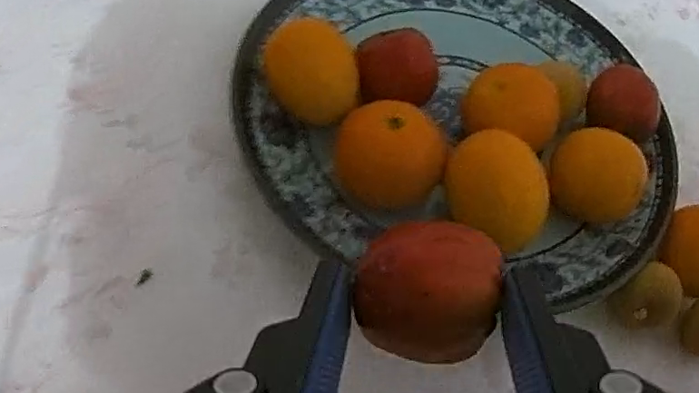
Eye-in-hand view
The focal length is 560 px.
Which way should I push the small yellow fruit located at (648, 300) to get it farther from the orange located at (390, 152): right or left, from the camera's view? right
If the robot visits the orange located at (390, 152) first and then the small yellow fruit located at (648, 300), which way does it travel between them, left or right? right
